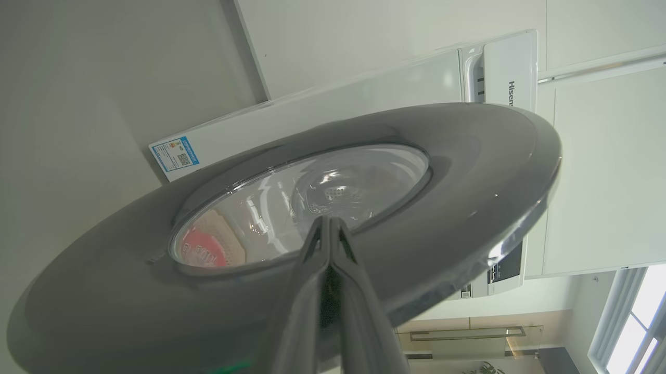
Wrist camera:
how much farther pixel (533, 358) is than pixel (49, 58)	2.144 meters.
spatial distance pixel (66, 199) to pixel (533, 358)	3.824 meters.
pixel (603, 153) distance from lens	0.714 meters.
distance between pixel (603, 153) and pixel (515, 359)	3.010 meters.
